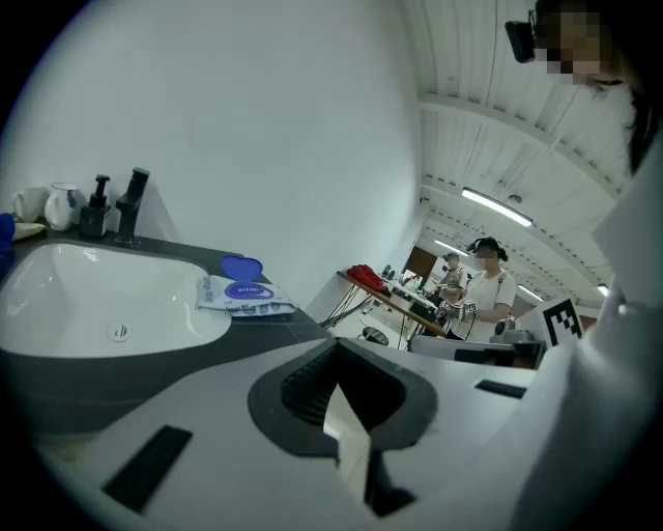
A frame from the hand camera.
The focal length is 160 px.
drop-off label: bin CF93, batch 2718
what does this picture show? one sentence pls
A fisheye gripper view of a white sink set in a dark counter, with a soft packet beside it and people working in the room behind.

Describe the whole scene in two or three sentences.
A gripper camera looks across a dark countertop with a white sink, a black tap, a black pump dispenser and a white and blue packet with its lid up. To the right, people stand in a long room with a curved, ribbed ceiling and strip lights, near a table with something red on it. Part of a person wearing a head-mounted device shows at the top right corner.

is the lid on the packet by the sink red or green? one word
Blue

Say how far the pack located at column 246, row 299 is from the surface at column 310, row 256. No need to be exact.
Around 0.70 metres, point to point.

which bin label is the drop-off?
Bin CF93

